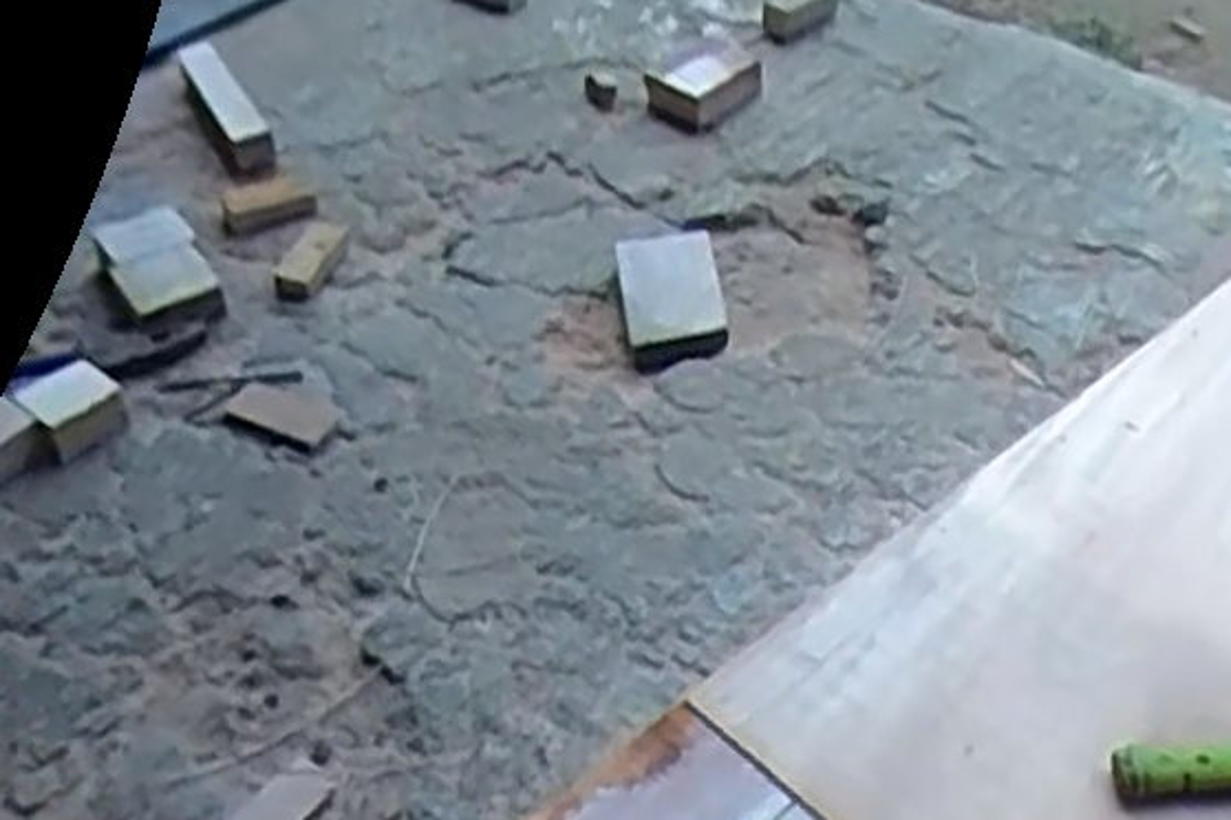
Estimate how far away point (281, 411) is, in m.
0.993
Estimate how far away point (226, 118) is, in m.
1.193
